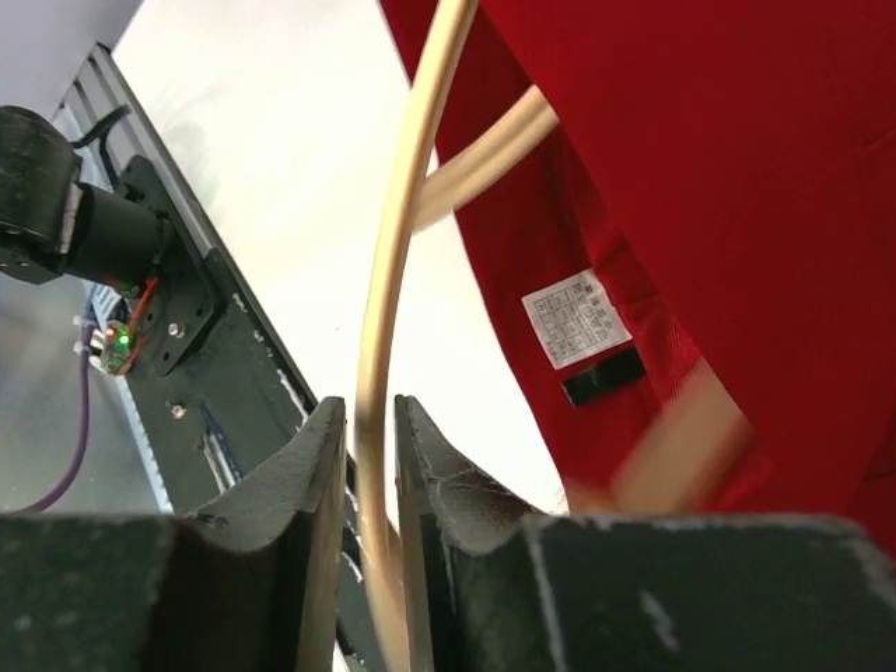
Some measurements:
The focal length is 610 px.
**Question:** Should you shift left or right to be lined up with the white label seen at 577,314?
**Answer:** Right

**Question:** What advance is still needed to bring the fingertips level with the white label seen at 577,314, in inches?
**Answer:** 2.7 in

